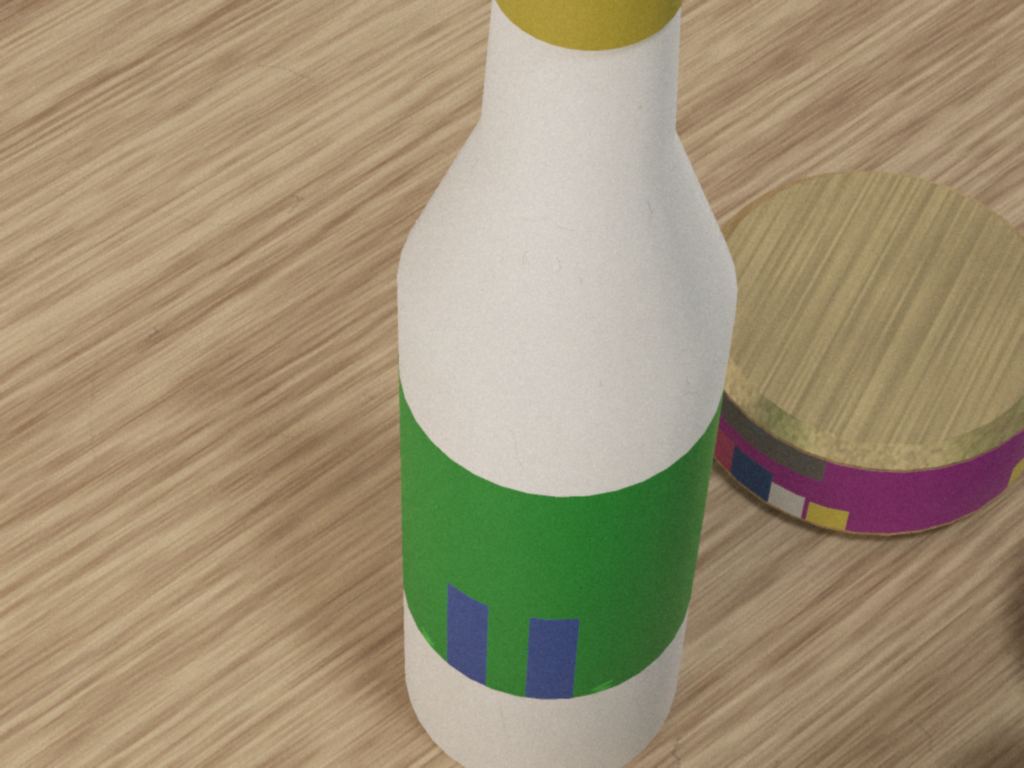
Estimate the distance that separates the can at <874, 353> and the surface at <409, 355>. [millimeters] Digits only. -> 157
how far the surface at <556, 586> from the surface at <983, 355>
[millimeters] Digits only. -> 142
Tell me the distance between the camera and the can at <874, 353>. [millimeters] Digits only. -> 574
What's the distance from my viewpoint to the surface at <409, 355>? [millimeters] Digits only. -> 452
How far does the camera sit from the surface at <896, 298>? [millimeters] Digits only. -> 583
is the surface at <556, 586> nearer to camera compared to the surface at <507, 126> -> No
Range to the surface at <796, 451>? [millimeters] Digits only. -> 565
how far apart the surface at <796, 451> and the surface at <594, 623>
[millimeters] Digits only. -> 91
